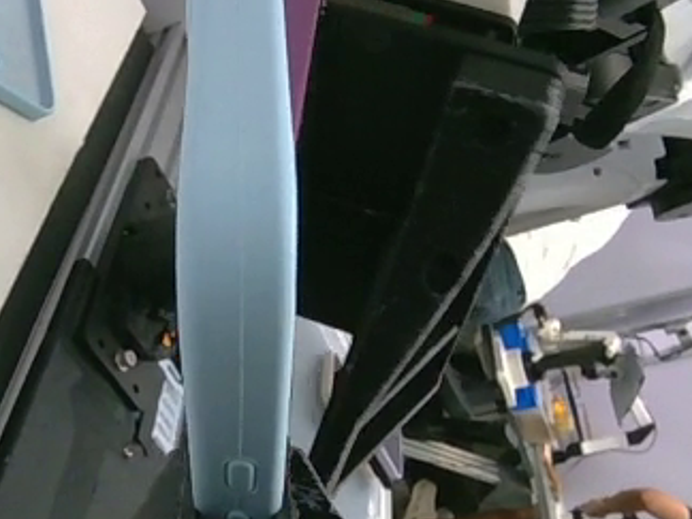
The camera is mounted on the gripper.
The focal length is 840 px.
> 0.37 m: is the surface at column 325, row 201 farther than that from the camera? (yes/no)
No
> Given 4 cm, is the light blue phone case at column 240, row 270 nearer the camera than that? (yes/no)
No
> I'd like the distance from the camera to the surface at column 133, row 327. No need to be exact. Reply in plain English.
Looking through the camera, the surface at column 133, row 327 is about 51 cm away.
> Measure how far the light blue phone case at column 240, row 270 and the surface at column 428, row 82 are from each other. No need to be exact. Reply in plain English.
Straight-line distance, the light blue phone case at column 240, row 270 to the surface at column 428, row 82: 12 cm.
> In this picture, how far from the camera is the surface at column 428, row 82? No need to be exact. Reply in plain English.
The distance from the camera to the surface at column 428, row 82 is 19 cm.
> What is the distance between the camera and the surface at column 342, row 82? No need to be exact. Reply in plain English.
Looking through the camera, the surface at column 342, row 82 is about 20 cm away.
